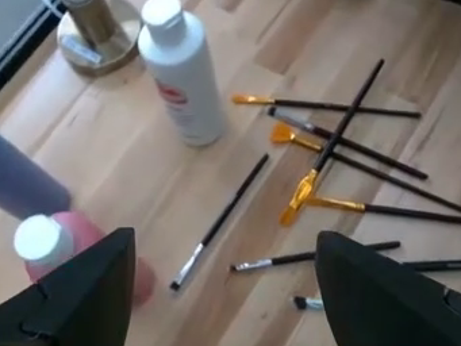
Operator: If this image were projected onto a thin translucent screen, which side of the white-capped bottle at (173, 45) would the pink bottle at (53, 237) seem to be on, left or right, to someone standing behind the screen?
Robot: right
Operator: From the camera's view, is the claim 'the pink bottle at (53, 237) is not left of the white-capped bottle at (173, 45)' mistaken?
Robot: yes
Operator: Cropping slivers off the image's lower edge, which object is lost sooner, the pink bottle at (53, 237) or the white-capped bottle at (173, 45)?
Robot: the pink bottle
